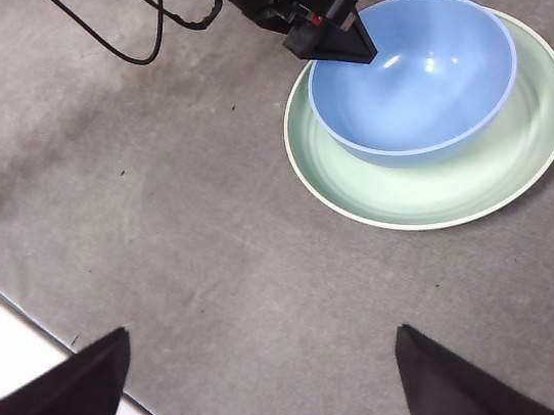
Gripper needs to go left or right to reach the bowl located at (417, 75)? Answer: right
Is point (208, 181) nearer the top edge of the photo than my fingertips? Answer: yes
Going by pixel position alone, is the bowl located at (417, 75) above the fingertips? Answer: yes
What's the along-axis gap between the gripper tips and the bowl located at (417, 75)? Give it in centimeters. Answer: 29.8 centimeters
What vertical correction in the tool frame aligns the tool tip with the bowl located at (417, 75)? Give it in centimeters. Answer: up by 5.4 centimeters
